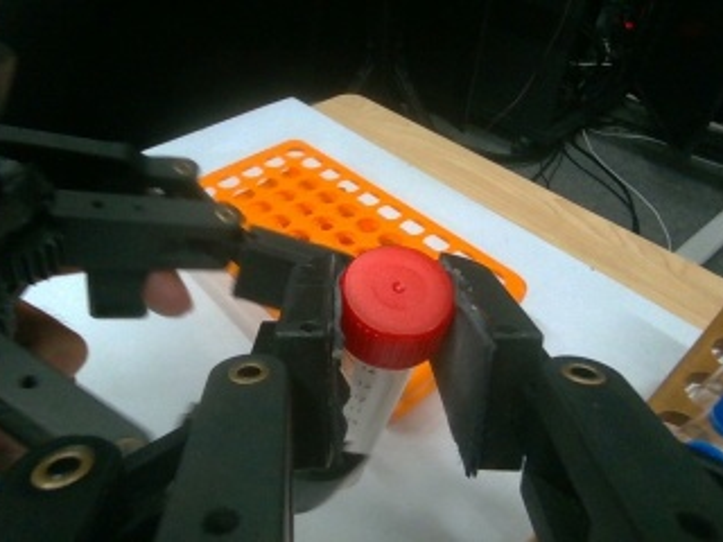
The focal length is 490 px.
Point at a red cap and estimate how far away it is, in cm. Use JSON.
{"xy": [394, 285], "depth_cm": 9.3}
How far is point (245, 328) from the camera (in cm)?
34.4
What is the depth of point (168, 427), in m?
0.288
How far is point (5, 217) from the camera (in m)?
0.118
